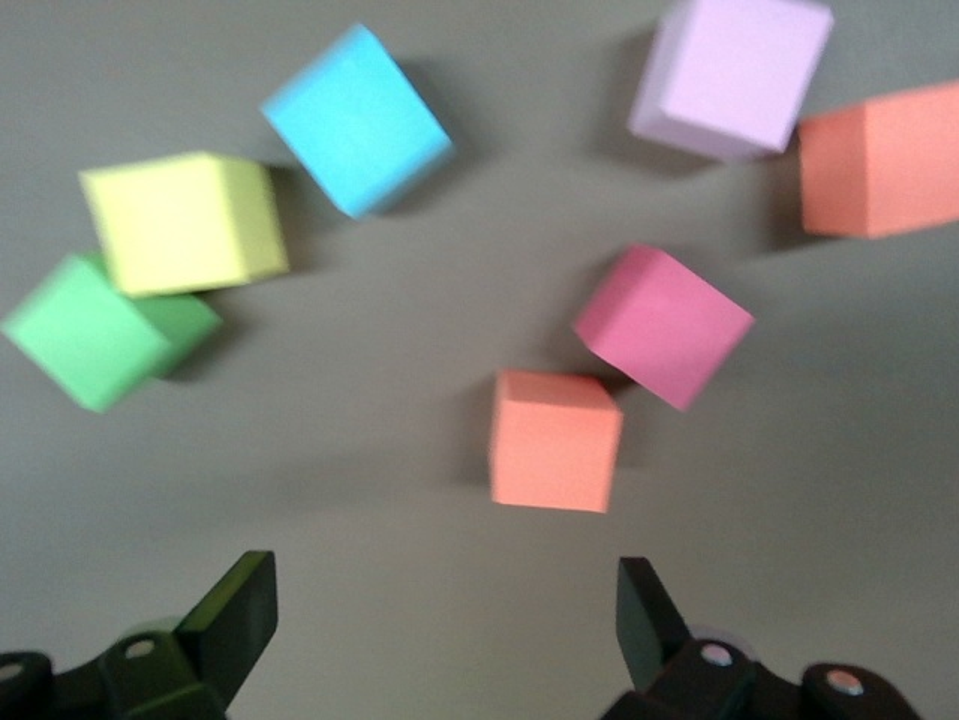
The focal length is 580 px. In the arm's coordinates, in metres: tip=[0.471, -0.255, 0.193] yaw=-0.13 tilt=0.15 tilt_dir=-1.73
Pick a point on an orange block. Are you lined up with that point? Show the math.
Orange block: at (558, 423)
Where the gripper would land: (468, 389)
Error right in the picture ~ 0.049 m
Error up in the picture ~ -0.002 m
Picture right, in the arm's axes = (cos(yaw), sin(yaw)) = (cos(-0.13), sin(-0.13)) = (0.992, -0.130)
Picture up, in the arm's axes = (-sin(yaw), cos(yaw)) = (0.130, 0.992)
Move = error right * picture right + error up * picture up = 0.049 * (0.992, -0.130) + (-0.002) * (0.130, 0.992) = (0.048, -0.008) m
New position = tip + move = (0.471, -0.255) + (0.048, -0.008) = (0.519, -0.263) m
Distance to move = sqrt(0.048**2 + (-0.008)**2) = 0.049 m
Lined up (within 0.02 m)? 0.049 >= 0.02, so no
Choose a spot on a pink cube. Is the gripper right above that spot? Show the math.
Pink cube: at (654, 321)
Where the gripper would land: (468, 389)
Error right in the picture ~ 0.096 m
Error up in the picture ~ 0.051 m
Picture right, in the arm's axes = (cos(yaw), sin(yaw)) = (cos(-0.13), sin(-0.13)) = (0.992, -0.130)
Picture up, in the arm's axes = (-sin(yaw), cos(yaw)) = (0.130, 0.992)
Move = error right * picture right + error up * picture up = 0.096 * (0.992, -0.130) + 0.051 * (0.130, 0.992) = (0.102, 0.038) m
New position = tip + move = (0.471, -0.255) + (0.102, 0.038) = (0.573, -0.217) m
Distance to move = sqrt(0.102**2 + 0.038**2) = 0.109 m
Lined up (within 0.02 m)? 0.109 >= 0.02, so no
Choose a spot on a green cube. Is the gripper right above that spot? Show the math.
Green cube: at (101, 341)
Where the gripper would land: (468, 389)
Error right in the picture ~ -0.184 m
Error up in the picture ~ 0.045 m
Picture right, in the arm's axes = (cos(yaw), sin(yaw)) = (cos(-0.13), sin(-0.13)) = (0.992, -0.130)
Picture up, in the arm's axes = (-sin(yaw), cos(yaw)) = (0.130, 0.992)
Move = error right * picture right + error up * picture up = -0.184 * (0.992, -0.130) + 0.045 * (0.130, 0.992) = (-0.177, 0.069) m
New position = tip + move = (0.471, -0.255) + (-0.177, 0.069) = (0.294, -0.186) m
Distance to move = sqrt((-0.177)**2 + 0.069**2) = 0.190 m
Lined up (within 0.02 m)? 0.190 >= 0.02, so no
